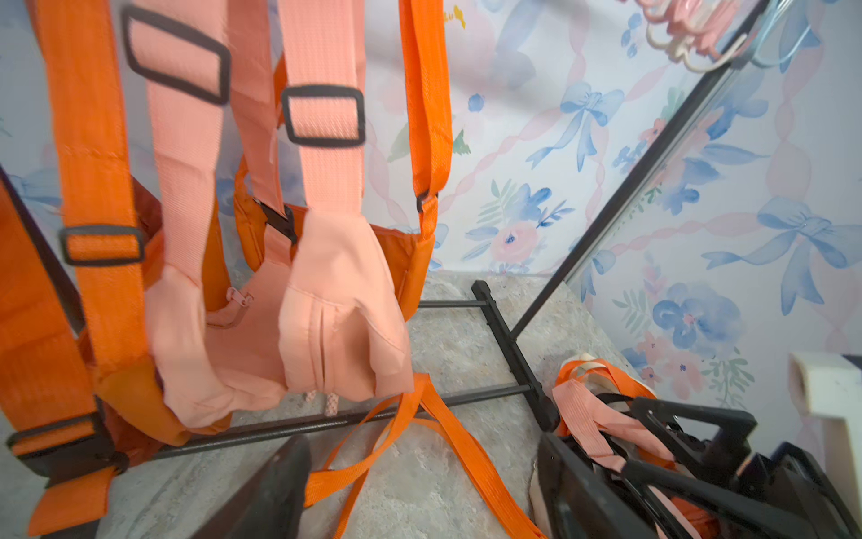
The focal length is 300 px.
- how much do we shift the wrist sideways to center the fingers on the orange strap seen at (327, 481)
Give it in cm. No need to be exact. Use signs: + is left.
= 10
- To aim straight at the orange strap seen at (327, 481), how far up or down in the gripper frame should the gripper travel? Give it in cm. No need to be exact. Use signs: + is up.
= -22
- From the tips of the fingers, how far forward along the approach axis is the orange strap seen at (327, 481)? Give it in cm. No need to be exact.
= 12
